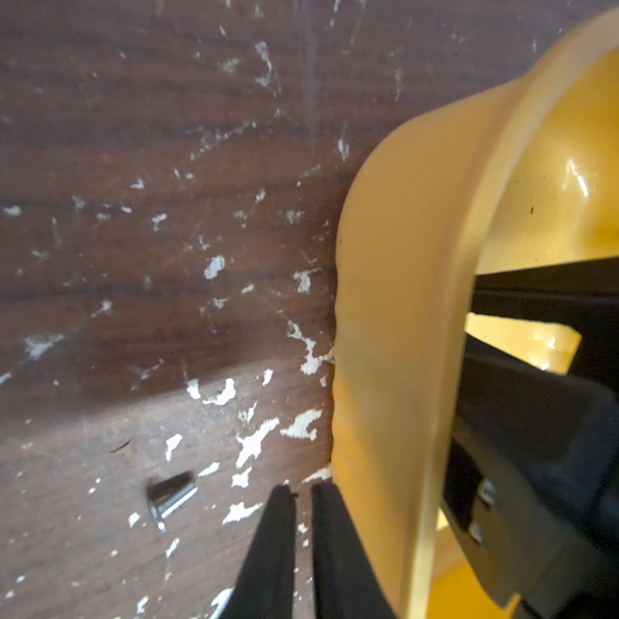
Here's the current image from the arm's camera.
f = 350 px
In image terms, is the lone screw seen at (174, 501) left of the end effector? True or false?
True.

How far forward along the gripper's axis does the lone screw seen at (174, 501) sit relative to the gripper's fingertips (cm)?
1.7

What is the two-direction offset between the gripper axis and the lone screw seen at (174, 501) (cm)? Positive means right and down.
-4.3, 2.4

